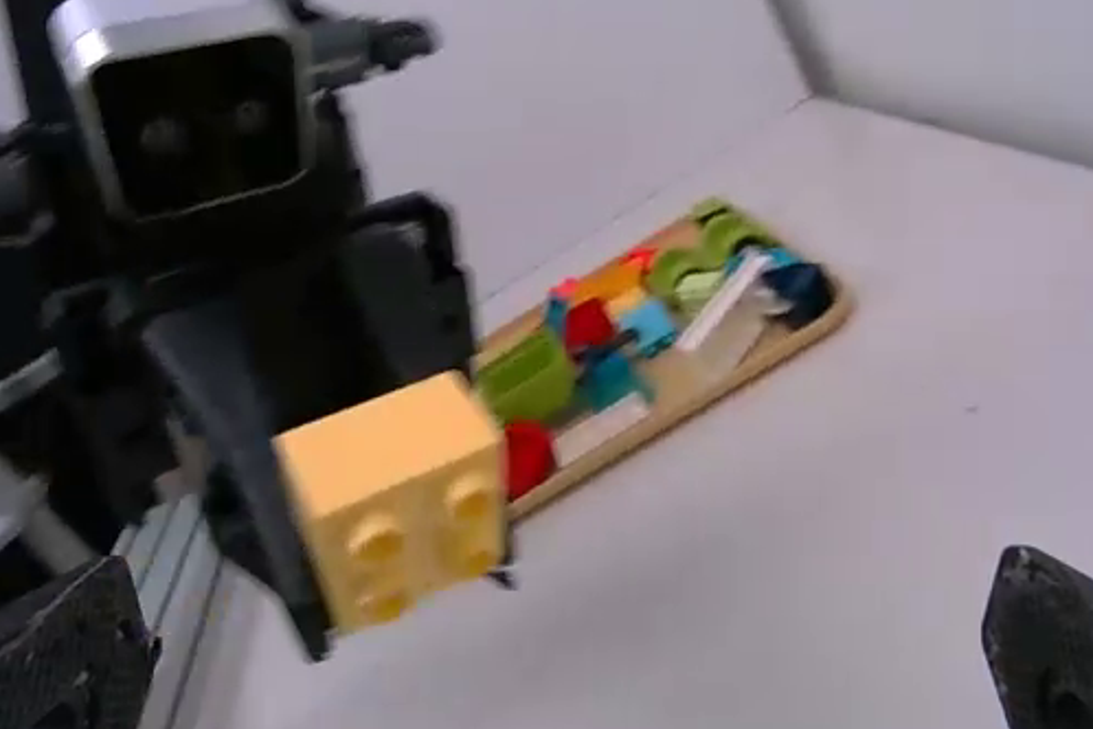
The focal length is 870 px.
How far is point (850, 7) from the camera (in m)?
0.766
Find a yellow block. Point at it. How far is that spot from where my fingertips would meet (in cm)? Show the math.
Where the fingertips would meet: pixel (566, 600), depth ≈ 9.5 cm
Yellow block: pixel (393, 477), depth ≈ 13.3 cm
Forward = object depth - fingertip depth = 13.3 - 9.5 = 3.8 cm
Right of the fingertips ≈ -2.6 cm
Down from the fingertips ≈ -0.5 cm
Total distance = √(forward² + right² + down²) = √(3.8² + (-2.6)² + (-0.5)²) = 4.6 cm
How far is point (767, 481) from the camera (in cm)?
45.5
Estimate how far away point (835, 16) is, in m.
0.802
